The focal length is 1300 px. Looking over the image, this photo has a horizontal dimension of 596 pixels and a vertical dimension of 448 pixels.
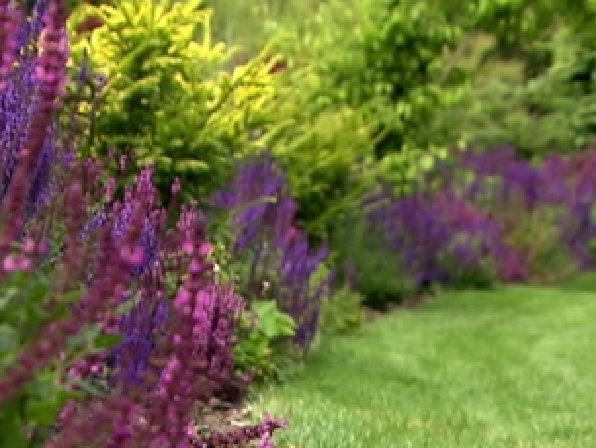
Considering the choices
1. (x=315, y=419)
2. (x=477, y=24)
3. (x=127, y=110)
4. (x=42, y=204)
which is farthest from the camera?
(x=477, y=24)

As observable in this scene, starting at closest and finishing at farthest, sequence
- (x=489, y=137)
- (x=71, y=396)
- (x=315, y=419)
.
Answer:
(x=71, y=396) < (x=315, y=419) < (x=489, y=137)

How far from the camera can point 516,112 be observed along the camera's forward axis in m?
20.9

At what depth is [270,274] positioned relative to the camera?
7671mm

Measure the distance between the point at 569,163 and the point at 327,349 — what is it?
36.8 feet

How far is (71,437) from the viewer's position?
1.72m

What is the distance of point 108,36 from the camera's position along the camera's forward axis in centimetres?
652

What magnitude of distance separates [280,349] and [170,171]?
1.32m

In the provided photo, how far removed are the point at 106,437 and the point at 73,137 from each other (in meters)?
1.75

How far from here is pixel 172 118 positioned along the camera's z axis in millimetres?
6780

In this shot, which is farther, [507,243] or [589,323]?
[507,243]

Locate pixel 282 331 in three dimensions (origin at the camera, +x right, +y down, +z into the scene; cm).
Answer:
(-8, 57, 695)

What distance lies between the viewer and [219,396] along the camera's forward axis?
20.4 ft

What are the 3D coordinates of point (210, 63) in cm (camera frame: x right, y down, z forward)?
(-52, -94, 764)

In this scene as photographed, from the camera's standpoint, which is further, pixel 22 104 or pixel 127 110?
pixel 127 110

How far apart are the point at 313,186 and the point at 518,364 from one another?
7.46 feet

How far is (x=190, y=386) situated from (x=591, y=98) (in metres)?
20.9

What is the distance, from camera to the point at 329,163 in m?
10.3

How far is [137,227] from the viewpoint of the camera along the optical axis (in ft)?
6.42

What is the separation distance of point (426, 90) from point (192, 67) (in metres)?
5.75

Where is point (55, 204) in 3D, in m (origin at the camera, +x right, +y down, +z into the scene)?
(-0.47, -0.04, 2.49)

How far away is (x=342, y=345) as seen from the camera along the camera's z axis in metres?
8.78

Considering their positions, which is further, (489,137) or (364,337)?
(489,137)
